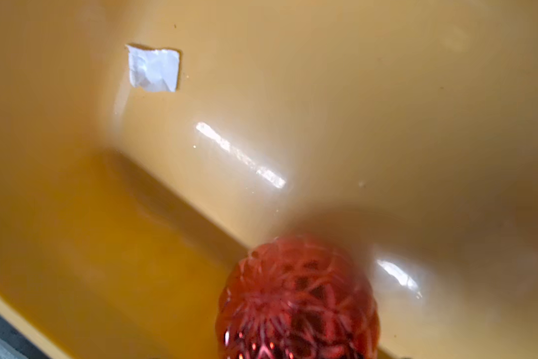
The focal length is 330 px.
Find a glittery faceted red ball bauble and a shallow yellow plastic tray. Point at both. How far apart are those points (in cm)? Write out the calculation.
Glittery faceted red ball bauble: at (297, 320), depth ≈ 9.9 cm
Shallow yellow plastic tray: at (442, 59), depth ≈ 10.9 cm
Offset in the image plane ≈ 9.0 cm
Depth offset = 10.9 - 9.9 = 1.0 cm
Distance = √(offset in the image plane² + depth offset²) = √(9.0² + 1.0²) = 9.1 cm
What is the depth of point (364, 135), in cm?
12.2
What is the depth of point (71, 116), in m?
0.130
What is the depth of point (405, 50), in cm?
11.1
